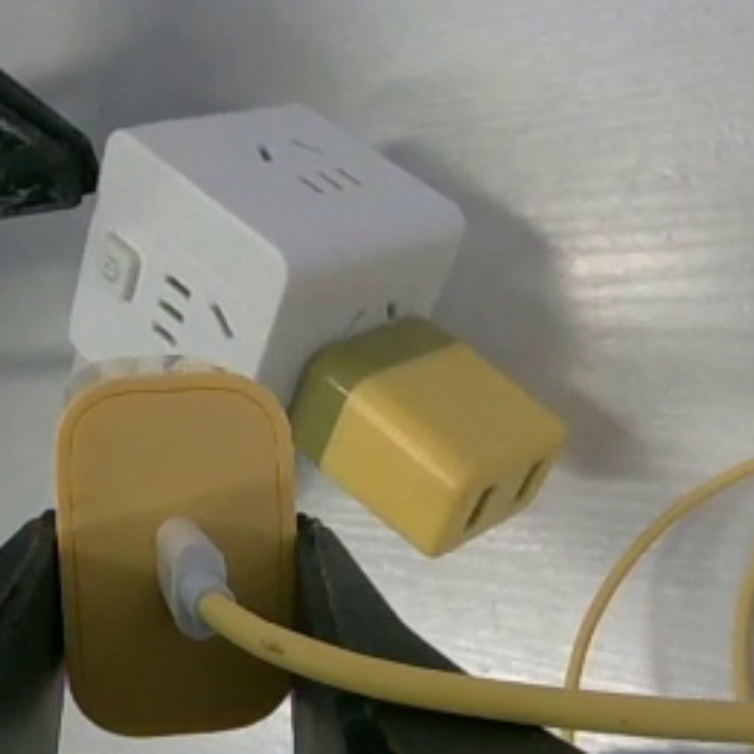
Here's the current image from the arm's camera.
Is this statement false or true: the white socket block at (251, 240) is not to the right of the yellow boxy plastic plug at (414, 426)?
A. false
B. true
B
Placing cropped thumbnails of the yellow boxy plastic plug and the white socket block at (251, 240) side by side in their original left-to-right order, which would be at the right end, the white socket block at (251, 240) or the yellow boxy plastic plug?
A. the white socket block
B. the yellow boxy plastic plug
B
